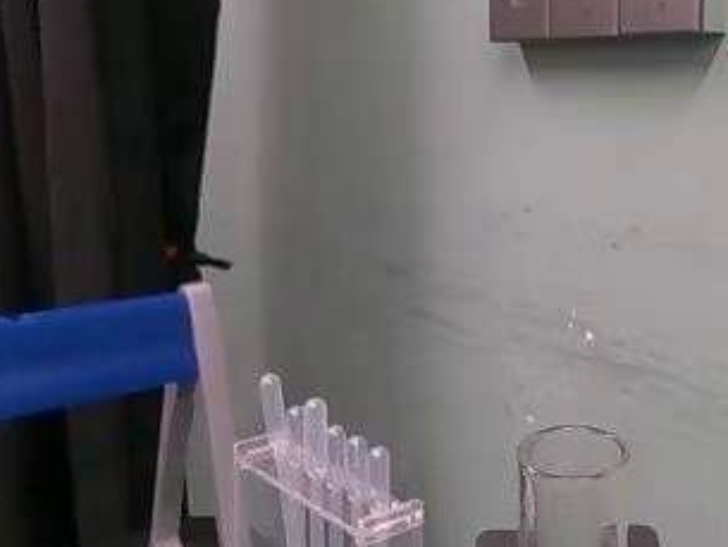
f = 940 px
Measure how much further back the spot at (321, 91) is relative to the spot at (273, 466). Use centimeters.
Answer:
60.5 cm more distance.
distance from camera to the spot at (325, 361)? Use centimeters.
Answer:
Roughly 135.8 cm.
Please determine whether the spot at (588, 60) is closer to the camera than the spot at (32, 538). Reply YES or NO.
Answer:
YES.
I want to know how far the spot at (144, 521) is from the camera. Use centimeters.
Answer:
The camera is 108.7 cm from the spot at (144, 521).
